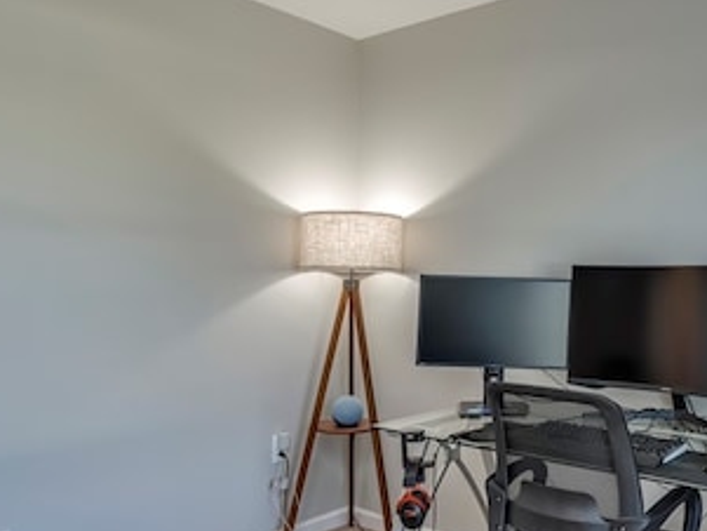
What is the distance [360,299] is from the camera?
11.9 ft

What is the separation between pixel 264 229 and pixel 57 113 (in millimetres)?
923

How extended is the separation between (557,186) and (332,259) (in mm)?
1041

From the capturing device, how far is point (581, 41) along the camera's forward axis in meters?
2.76

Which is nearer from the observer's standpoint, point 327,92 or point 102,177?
point 102,177

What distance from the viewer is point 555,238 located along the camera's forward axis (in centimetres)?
283

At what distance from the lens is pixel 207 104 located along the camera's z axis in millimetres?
3188

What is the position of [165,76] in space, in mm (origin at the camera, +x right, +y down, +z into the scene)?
(-711, -746, 3070)

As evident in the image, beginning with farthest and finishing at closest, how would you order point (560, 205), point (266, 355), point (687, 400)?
1. point (266, 355)
2. point (560, 205)
3. point (687, 400)

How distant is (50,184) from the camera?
9.10 ft

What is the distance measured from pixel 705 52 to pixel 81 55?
88.4 inches

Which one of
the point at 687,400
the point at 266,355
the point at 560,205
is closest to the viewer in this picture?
the point at 687,400

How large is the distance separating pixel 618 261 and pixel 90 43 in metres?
2.11

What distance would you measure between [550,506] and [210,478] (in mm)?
1782

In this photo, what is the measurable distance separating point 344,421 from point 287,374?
14.8 inches

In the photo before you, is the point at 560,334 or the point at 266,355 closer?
the point at 560,334

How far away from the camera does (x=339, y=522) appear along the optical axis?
358 centimetres

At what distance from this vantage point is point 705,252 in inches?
92.2

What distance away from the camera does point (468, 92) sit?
3.20 meters

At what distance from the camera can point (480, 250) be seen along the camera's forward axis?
3131 mm

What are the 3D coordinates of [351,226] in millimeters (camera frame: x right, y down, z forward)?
(9, -170, 3239)

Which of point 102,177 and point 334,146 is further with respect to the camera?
point 334,146

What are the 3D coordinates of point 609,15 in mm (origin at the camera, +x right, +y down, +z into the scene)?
(995, -974, 2669)
